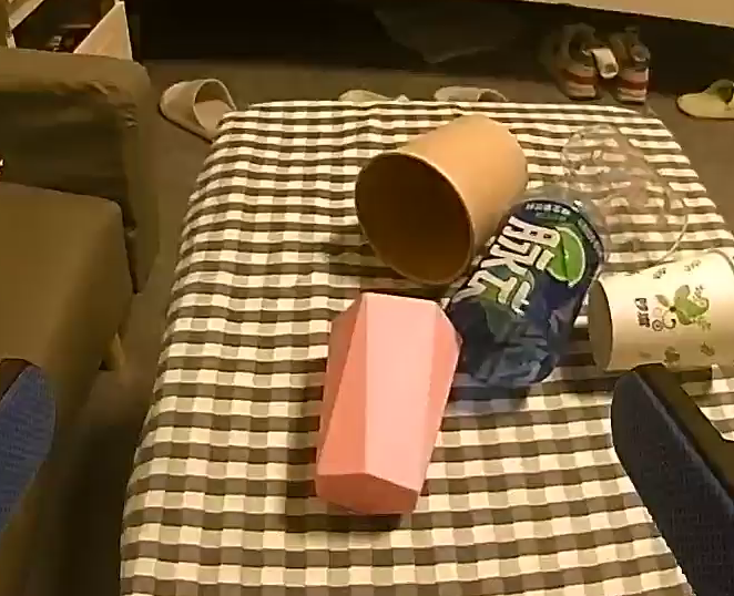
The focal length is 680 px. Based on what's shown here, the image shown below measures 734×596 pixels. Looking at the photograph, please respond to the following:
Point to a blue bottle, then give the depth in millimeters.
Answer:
[529, 302], 339 millimeters

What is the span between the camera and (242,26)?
1697 millimetres

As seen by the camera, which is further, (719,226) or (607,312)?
(719,226)

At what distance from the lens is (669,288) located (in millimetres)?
354

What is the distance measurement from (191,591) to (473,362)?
189mm

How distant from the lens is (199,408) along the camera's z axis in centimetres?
36.2

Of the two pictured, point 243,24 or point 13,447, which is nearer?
point 13,447

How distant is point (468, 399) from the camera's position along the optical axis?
37.8 centimetres

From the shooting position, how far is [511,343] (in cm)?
34.6

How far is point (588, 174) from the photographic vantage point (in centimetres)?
51.3

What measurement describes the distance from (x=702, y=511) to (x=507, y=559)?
251mm

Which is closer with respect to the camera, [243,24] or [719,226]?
[719,226]

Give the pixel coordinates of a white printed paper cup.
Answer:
[670,311]

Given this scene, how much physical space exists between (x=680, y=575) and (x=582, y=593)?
0.176 ft

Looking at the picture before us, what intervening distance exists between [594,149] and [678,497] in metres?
0.49

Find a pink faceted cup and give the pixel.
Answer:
(385, 402)

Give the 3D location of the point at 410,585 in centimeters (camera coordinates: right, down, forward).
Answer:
(2.2, 13.8, 30.6)

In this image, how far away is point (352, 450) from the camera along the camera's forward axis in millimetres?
301

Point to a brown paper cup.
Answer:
[440, 195]

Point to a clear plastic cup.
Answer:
[623,189]

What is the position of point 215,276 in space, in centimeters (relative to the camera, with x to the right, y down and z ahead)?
(-9.5, -1.2, 42.5)

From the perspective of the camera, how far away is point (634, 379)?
0.11 meters
